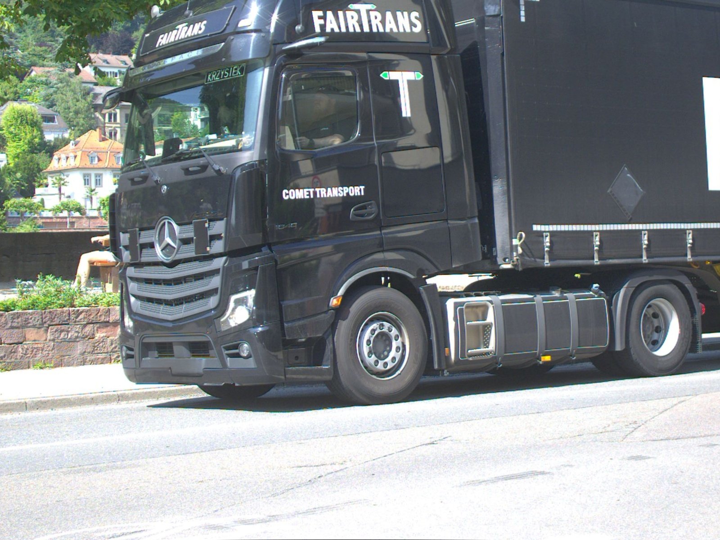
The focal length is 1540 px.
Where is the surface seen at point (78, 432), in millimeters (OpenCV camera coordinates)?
(-2201, 1263, 12018)

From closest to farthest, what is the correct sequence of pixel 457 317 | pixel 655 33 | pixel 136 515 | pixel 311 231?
pixel 136 515
pixel 311 231
pixel 457 317
pixel 655 33

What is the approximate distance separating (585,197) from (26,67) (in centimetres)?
973

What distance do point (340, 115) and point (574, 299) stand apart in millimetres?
2923

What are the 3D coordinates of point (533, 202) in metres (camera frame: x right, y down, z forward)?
(1.66, -0.64, 14.70)

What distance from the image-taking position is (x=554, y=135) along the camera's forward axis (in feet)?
48.8

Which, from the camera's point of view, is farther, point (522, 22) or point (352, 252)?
point (522, 22)

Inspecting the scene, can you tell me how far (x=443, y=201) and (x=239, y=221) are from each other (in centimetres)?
188

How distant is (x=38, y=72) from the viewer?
71.2ft

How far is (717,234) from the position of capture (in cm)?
1610

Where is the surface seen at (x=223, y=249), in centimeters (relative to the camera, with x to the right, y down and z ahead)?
(-121, -18, 1365)

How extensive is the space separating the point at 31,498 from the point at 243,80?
572cm

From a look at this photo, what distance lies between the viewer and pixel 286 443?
10859 millimetres

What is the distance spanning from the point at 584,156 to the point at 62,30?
459 inches

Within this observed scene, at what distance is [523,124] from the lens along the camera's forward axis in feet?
47.8

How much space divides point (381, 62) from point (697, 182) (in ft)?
13.5

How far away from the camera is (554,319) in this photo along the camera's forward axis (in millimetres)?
14727

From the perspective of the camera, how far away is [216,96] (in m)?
15.1

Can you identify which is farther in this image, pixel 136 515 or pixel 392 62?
pixel 392 62

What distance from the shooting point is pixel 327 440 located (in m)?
11.0

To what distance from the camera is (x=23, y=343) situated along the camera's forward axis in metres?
17.8

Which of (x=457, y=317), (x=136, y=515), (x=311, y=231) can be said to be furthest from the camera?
(x=457, y=317)
